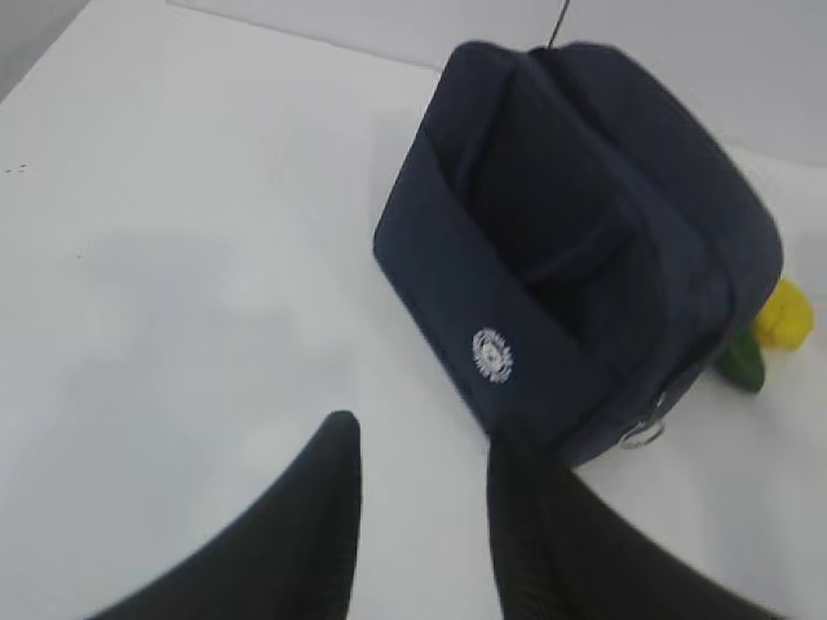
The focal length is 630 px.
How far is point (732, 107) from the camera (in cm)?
65.4
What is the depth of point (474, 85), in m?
0.35
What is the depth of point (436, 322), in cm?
40.7
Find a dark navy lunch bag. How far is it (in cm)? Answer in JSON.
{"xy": [582, 258], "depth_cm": 31.0}
